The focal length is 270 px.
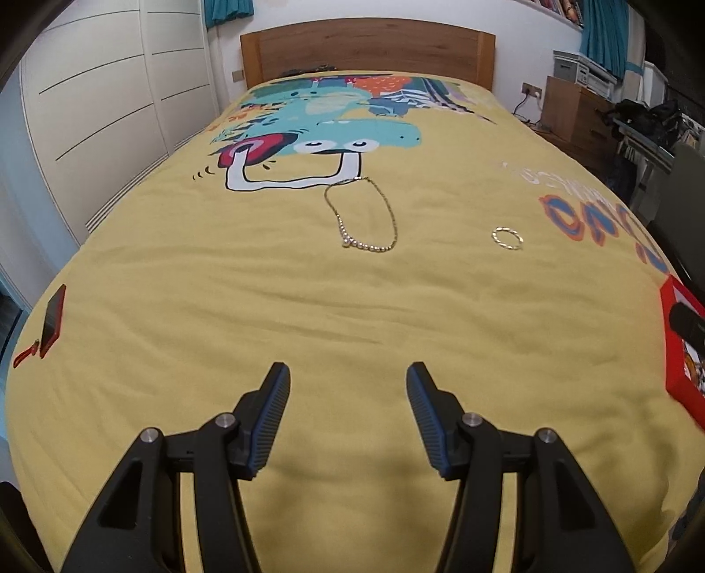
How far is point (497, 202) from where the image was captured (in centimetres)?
31.4

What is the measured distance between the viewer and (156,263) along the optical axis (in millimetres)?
285

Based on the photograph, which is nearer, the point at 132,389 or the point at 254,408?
the point at 254,408

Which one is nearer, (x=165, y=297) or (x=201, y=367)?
(x=201, y=367)

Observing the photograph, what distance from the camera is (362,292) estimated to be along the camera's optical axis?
235 millimetres

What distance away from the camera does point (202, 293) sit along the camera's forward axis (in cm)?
24.3

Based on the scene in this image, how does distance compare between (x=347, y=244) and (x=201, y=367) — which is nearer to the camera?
(x=201, y=367)

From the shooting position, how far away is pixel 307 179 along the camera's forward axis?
1.218ft

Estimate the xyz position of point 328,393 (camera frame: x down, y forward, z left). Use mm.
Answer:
(67, 180, 14)

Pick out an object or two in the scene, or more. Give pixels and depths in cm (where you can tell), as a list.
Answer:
- gold ring-shaped bracelet (508,238)
- red phone (53,320)
- printed dinosaur (326,132): 52.3 cm
- wooden headboard (366,49)
- yellow bedspread (309,309): 22.6 cm
- gold necklace (366,221)

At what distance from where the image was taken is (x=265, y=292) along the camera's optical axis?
0.239 meters

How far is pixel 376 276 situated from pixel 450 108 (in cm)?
94.5

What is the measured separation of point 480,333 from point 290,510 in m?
0.193

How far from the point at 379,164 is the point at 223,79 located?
178.8 cm

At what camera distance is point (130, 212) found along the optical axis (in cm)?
42.4

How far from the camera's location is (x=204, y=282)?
253 mm

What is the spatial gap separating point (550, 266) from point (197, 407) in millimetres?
368

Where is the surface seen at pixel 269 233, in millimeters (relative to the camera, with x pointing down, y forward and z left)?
(-72, 293, 91)
